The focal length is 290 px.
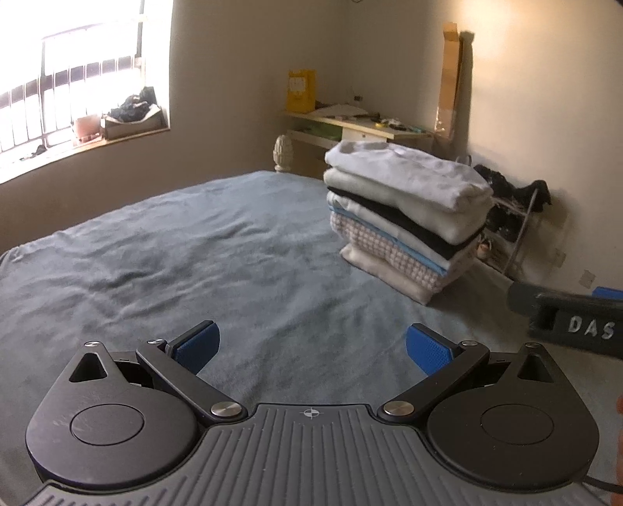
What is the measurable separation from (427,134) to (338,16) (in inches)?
44.20

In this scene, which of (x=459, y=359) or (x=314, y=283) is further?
(x=314, y=283)

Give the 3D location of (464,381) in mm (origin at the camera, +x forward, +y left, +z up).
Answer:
(75, -47, -39)

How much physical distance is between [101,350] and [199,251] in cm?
58.2

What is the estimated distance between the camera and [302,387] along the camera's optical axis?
1.243 feet

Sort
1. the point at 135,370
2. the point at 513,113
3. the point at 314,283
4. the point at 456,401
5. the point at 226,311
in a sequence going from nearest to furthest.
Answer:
the point at 456,401, the point at 135,370, the point at 226,311, the point at 314,283, the point at 513,113

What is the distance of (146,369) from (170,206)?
84.6 centimetres

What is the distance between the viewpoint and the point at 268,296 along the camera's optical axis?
1.732ft

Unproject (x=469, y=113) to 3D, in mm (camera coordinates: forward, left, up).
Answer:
(1278, -853, 776)

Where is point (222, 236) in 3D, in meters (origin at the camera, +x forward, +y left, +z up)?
(0.684, 0.219, 0.047)

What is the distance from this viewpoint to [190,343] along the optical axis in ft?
0.36

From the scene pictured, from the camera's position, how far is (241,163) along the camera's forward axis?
169.3 cm

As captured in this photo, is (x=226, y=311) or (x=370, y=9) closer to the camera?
(x=226, y=311)

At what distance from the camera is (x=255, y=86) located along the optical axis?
1.50 m

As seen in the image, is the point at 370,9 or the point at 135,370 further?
the point at 370,9

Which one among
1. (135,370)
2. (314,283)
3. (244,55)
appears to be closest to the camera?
(135,370)

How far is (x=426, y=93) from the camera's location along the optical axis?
4.594 feet

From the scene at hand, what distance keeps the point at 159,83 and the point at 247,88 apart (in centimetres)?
53.8

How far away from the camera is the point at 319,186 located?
1018 millimetres

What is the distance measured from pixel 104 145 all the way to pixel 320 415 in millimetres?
1629

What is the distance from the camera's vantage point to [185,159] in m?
1.46

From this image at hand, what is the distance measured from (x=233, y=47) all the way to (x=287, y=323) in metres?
1.57

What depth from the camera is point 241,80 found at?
56.04 inches
